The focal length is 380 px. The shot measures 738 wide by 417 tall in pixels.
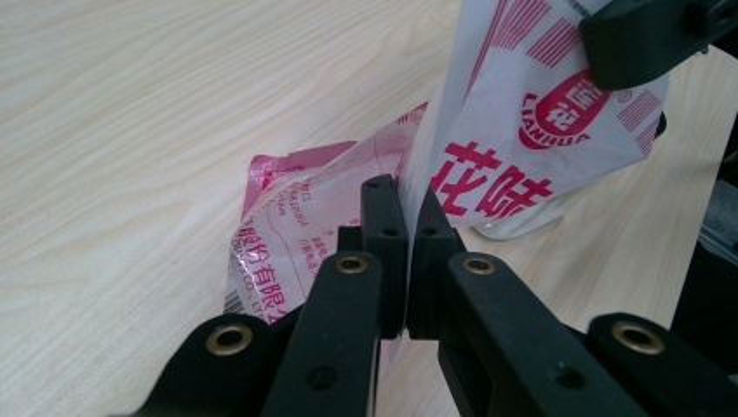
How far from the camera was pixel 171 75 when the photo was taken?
245 mm

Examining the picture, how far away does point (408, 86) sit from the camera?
0.920ft

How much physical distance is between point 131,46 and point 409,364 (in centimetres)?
26.7

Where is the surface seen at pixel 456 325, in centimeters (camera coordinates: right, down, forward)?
(1.7, 2.3, 7.4)

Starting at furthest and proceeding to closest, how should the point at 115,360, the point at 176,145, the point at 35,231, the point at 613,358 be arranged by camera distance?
the point at 176,145, the point at 35,231, the point at 115,360, the point at 613,358

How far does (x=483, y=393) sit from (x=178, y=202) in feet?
0.598

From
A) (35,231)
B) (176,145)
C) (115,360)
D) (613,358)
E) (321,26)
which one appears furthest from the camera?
(321,26)

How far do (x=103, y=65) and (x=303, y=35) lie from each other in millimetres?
136

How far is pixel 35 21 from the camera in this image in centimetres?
24.9

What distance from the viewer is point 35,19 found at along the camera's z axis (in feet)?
0.820

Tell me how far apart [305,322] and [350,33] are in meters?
0.289

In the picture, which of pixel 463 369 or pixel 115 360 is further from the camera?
pixel 115 360

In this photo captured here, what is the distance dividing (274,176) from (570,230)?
0.601ft

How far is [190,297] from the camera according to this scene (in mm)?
174

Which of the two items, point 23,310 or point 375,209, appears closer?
point 375,209

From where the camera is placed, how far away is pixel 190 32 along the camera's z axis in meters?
0.270

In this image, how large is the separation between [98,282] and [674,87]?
18.29 inches

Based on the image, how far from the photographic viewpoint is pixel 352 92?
26.6 cm

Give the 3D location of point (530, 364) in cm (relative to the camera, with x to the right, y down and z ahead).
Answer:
(2.2, 2.1, 5.1)

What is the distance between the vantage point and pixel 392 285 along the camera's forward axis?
8.4cm

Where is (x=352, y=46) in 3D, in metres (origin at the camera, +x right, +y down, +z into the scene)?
(-0.013, -0.127, 0.294)

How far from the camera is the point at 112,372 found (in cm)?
15.3

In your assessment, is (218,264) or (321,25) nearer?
(218,264)
